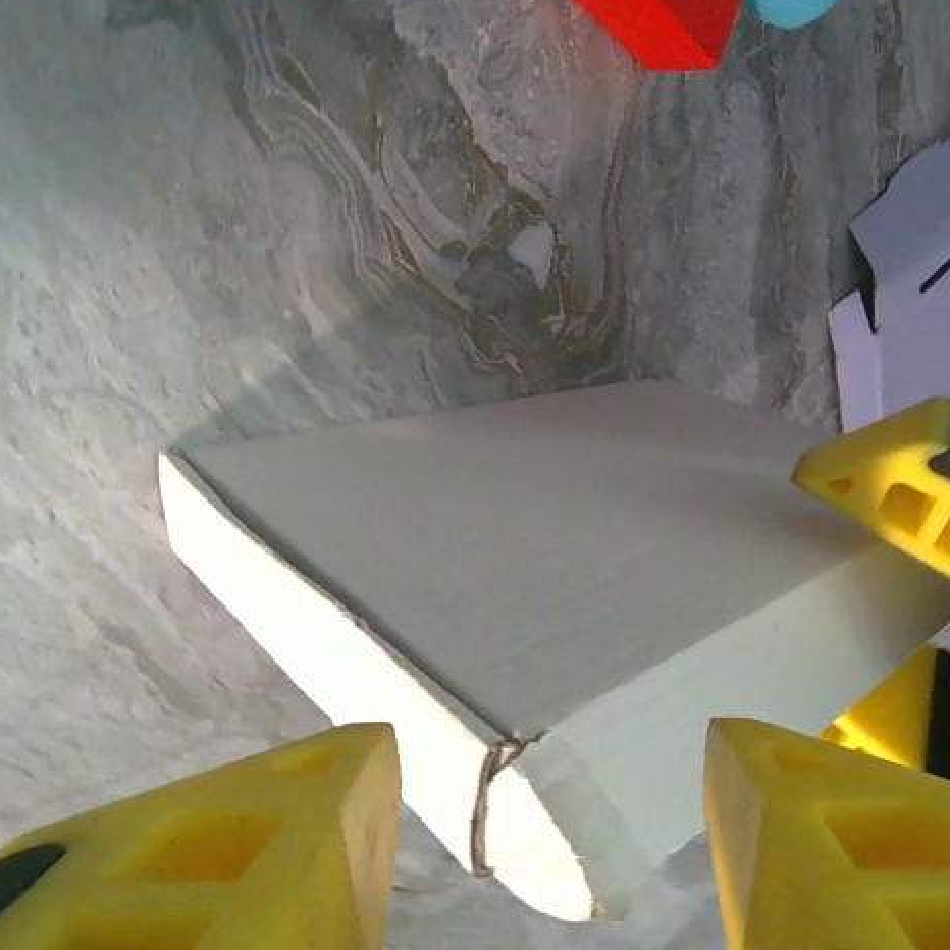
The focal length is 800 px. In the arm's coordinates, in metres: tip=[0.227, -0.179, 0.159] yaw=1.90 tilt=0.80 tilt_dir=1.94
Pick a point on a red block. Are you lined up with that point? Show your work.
Red block: at (673, 17)
Going straight down, the gripper lands at: (104, 435)
Offset right in the picture ≈ 0.167 m
Offset up in the picture ≈ 0.094 m
Picture right, in the arm's axes = (cos(yaw), sin(yaw)) = (cos(1.90), sin(1.90)) = (-0.323, 0.946)
Picture up, in the arm's axes = (-sin(yaw), cos(yaw)) = (-0.946, -0.323)
Move = offset right × picture right + offset up × picture up = 0.167 × (-0.323, 0.946) + 0.094 × (-0.946, -0.323) = (-0.143, 0.128) m
New position = tip + move = (0.227, -0.179) + (-0.143, 0.128) = (0.084, -0.051) m
Length of the move = √((-0.143)² + 0.128²) = 0.192 m
Lined up (within 0.02 m)? 0.192 ≥ 0.02, so no
